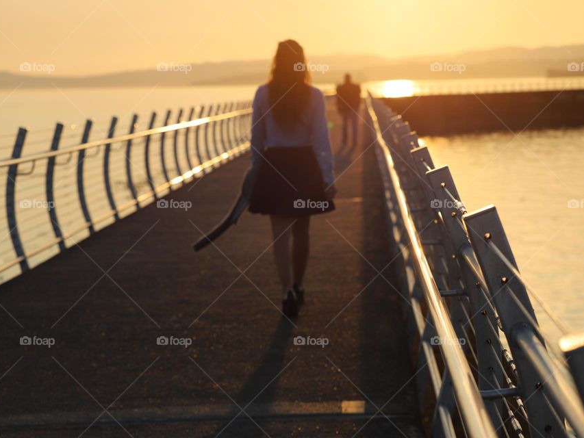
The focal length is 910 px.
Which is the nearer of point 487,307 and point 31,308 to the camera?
point 487,307

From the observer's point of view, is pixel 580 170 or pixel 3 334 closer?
pixel 3 334

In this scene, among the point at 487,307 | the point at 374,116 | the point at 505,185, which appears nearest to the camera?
the point at 487,307

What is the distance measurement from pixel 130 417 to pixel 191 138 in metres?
14.2

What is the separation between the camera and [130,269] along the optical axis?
26.9 ft

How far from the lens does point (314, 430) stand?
4179 mm

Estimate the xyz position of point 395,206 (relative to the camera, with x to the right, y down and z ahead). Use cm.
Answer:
(95, -12, 841)

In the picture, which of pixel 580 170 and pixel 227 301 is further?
pixel 580 170

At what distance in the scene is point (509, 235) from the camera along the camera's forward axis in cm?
2694

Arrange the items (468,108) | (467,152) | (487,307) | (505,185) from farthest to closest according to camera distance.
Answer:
(468,108)
(467,152)
(505,185)
(487,307)

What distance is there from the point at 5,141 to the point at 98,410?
514 cm

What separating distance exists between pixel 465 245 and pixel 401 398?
4.88 ft

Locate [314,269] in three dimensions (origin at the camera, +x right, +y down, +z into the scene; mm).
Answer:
(198, 446, 7972)

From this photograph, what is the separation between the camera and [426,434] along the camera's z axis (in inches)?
161

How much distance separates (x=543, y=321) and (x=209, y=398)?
1303 cm

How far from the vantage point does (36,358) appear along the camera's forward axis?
18.1ft

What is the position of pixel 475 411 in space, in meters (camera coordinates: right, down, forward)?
(0.39, 0.41, 1.96)

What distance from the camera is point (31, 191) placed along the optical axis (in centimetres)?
902

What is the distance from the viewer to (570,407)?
1674mm

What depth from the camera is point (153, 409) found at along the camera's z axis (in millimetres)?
4512

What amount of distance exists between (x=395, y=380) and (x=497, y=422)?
1812mm

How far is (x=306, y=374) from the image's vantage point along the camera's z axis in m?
4.99

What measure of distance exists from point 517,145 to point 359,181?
4881 centimetres
